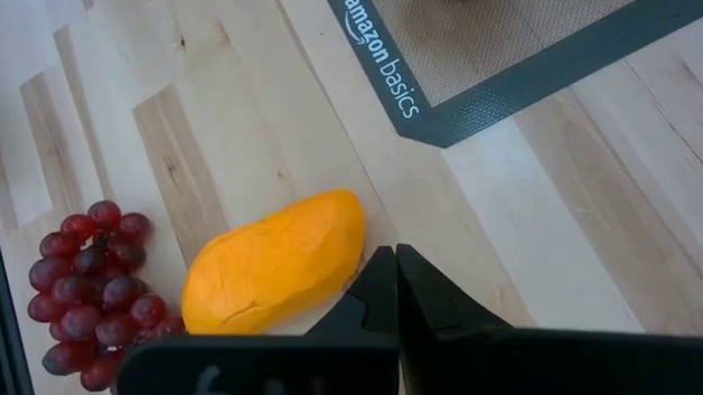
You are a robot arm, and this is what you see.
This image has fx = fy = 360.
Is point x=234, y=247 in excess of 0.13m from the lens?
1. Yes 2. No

1. Yes

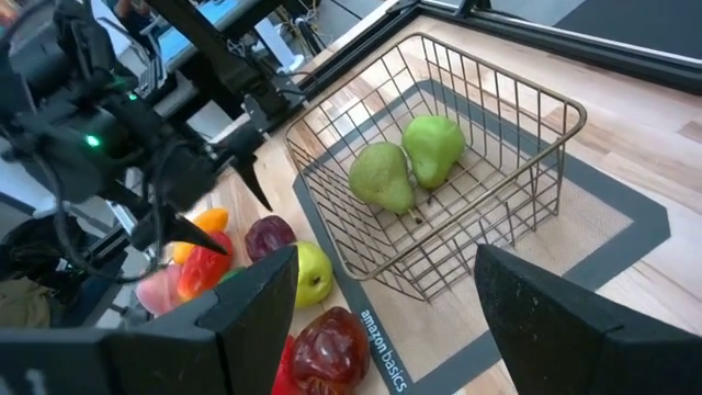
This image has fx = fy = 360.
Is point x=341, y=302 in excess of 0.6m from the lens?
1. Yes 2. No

2. No

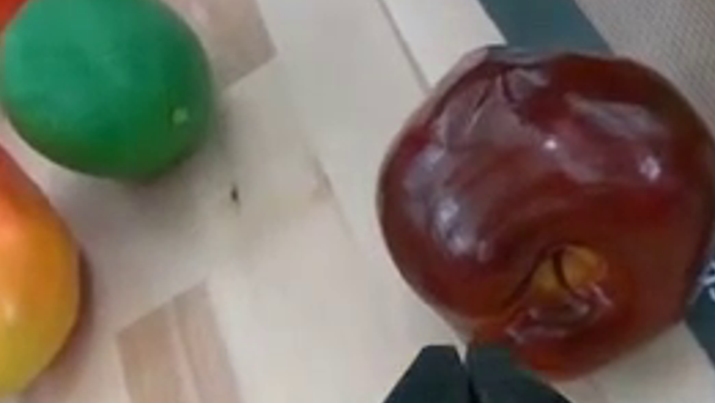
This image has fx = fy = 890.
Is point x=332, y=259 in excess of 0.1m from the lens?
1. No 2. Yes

2. Yes

